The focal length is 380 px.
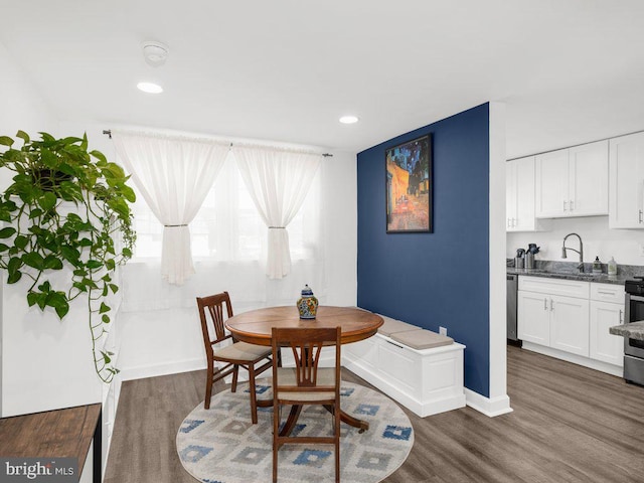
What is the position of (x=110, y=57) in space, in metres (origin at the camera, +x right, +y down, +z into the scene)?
(-1.28, -1.11, 2.31)

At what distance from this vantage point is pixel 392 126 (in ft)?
12.4

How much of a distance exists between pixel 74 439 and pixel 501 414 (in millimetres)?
2964

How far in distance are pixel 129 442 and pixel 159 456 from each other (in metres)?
0.33

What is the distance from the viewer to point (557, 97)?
9.73 ft

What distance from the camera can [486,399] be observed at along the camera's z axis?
10.1 ft

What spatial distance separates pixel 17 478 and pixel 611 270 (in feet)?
17.7

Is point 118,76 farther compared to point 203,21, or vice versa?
point 118,76

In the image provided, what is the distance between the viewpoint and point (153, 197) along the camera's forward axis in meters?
3.77

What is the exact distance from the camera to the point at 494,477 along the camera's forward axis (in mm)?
2244

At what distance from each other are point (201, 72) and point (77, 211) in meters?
1.23

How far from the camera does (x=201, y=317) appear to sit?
3.13 metres

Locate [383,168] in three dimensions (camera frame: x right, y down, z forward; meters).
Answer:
(0.70, -0.83, 4.35)

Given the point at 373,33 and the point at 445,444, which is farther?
the point at 445,444

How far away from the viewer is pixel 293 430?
275 centimetres

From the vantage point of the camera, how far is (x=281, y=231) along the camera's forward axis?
4.30 metres

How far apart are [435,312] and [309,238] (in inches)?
66.2

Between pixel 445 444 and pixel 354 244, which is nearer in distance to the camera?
pixel 445 444

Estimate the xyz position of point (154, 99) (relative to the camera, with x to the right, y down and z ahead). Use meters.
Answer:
(-1.32, -1.12, 3.01)

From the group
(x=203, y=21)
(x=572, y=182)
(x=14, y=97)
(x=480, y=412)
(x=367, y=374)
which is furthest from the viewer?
(x=572, y=182)

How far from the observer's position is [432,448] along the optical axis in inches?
101

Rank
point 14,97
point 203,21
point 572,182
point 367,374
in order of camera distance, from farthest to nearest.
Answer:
point 572,182 → point 367,374 → point 14,97 → point 203,21

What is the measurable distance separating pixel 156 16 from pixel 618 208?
4721mm
